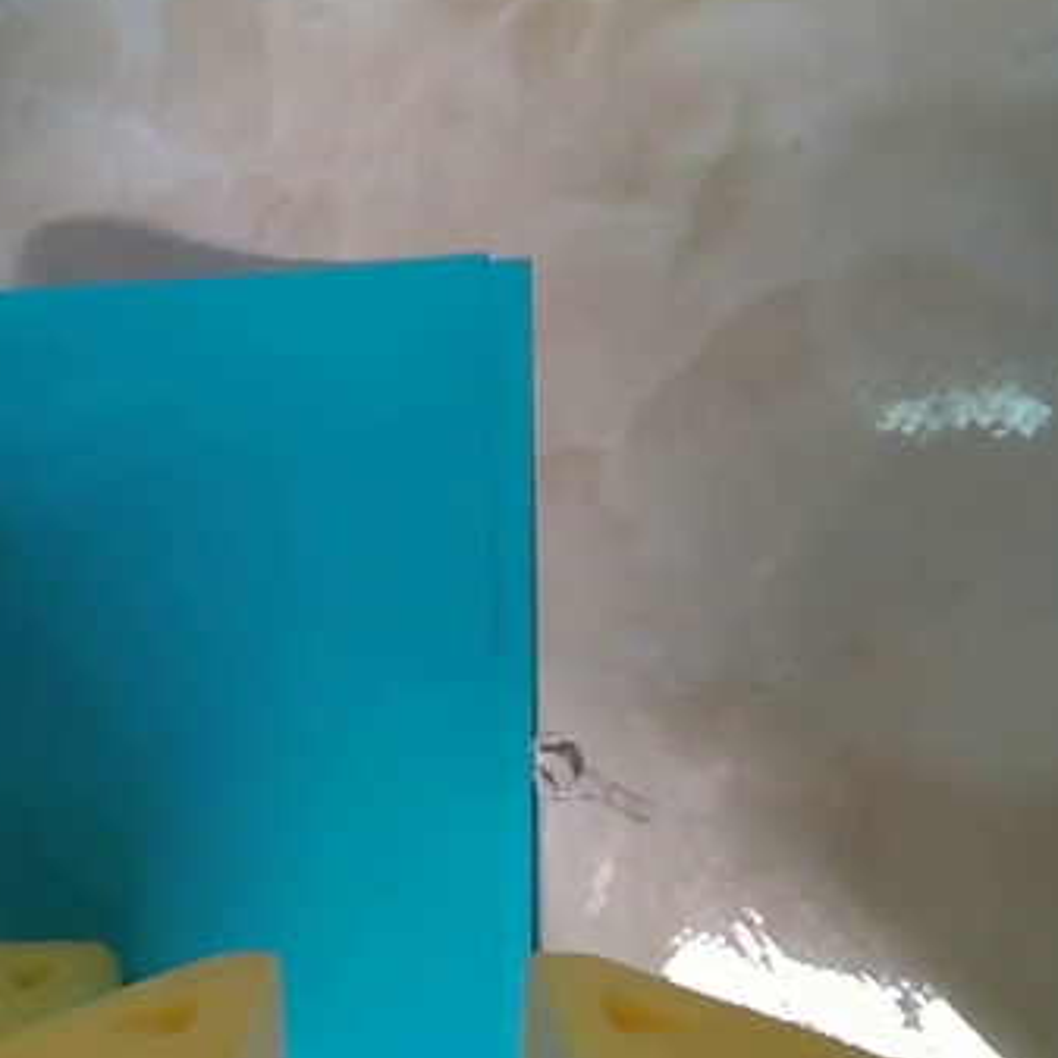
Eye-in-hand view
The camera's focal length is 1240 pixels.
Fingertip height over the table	30 mm
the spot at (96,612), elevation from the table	16 mm
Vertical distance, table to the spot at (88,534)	15 mm
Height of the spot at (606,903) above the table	0 mm
